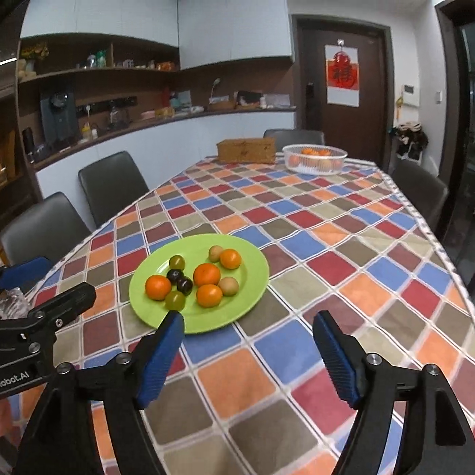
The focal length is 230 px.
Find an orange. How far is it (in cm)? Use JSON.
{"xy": [158, 286], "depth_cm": 29.9}
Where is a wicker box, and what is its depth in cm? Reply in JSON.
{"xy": [234, 151], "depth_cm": 91.7}
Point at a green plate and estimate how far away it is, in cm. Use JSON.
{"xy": [252, 276], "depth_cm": 33.4}
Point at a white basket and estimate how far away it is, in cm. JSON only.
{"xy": [299, 162], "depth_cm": 78.5}
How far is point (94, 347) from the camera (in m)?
0.244
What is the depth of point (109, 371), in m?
0.067
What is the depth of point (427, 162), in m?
1.400
